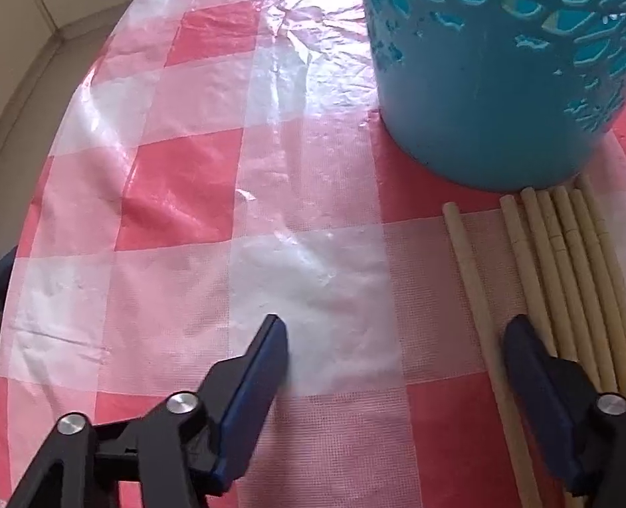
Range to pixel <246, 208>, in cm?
approximately 15.5cm
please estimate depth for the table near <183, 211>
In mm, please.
approximately 160mm
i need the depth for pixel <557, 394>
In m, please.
approximately 0.075m
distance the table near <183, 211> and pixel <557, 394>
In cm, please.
approximately 14.4cm
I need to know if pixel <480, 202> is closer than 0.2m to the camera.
yep
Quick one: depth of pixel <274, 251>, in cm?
approximately 14.5cm
